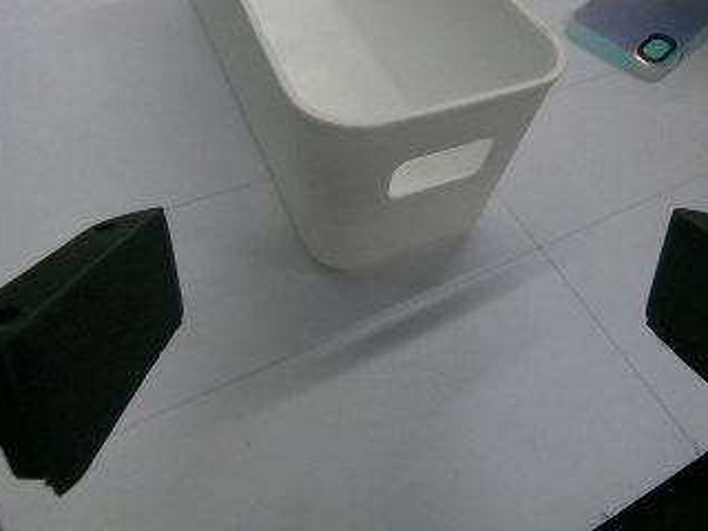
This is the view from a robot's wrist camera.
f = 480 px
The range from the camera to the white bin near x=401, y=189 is 17.5 centimetres.
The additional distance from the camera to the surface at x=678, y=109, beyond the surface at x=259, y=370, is 9.4 centimetres.
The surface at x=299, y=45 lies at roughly 29.9 centimetres from the camera.
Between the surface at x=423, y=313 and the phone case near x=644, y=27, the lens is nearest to the surface at x=423, y=313.
